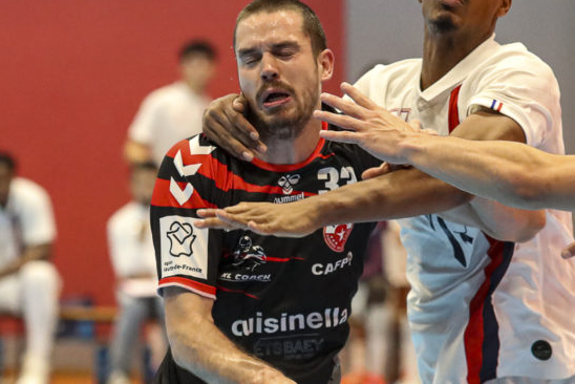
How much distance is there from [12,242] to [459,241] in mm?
14955

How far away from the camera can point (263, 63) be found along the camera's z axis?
6935mm

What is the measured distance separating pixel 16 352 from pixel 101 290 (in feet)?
7.59

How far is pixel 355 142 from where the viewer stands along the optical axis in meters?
6.30

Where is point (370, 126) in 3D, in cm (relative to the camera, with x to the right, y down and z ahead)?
(20, -16, 635)

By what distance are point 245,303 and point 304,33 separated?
0.75 meters

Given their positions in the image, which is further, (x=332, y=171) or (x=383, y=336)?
(x=383, y=336)

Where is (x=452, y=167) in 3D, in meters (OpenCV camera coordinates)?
(0.39, -0.06, 6.06)

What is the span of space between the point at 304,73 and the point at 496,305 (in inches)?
34.3

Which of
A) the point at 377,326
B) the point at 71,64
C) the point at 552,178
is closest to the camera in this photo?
the point at 552,178

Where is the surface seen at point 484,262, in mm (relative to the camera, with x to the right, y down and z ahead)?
(552, 199, 7258)

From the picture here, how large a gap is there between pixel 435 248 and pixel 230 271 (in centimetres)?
68

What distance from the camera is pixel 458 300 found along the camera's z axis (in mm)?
7350

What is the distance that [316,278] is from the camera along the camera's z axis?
710cm

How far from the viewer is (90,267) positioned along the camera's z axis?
26056mm

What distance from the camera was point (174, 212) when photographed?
6.94 meters

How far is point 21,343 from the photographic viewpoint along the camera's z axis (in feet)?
79.9

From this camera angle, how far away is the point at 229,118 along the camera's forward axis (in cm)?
703

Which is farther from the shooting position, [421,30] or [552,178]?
[421,30]

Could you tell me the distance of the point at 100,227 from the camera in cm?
2611

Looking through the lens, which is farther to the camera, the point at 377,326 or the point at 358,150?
the point at 377,326

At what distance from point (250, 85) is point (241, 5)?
17968mm

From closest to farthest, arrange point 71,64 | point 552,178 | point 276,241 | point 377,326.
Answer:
point 552,178
point 276,241
point 377,326
point 71,64
